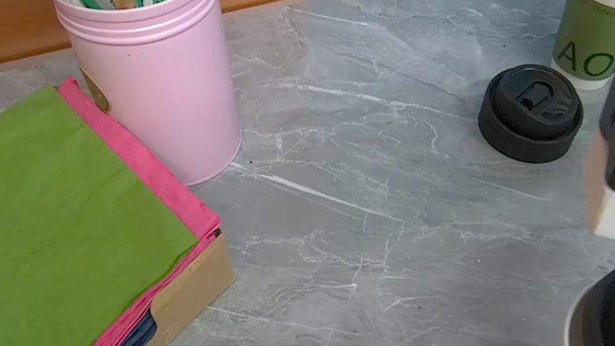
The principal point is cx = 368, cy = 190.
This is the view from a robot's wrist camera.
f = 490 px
Q1. Relative to the camera, what is the 3D location of the black lid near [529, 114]? Give three values in cm along the axes x right, y down, z forward.
A1. (15.3, -5.8, 42.7)

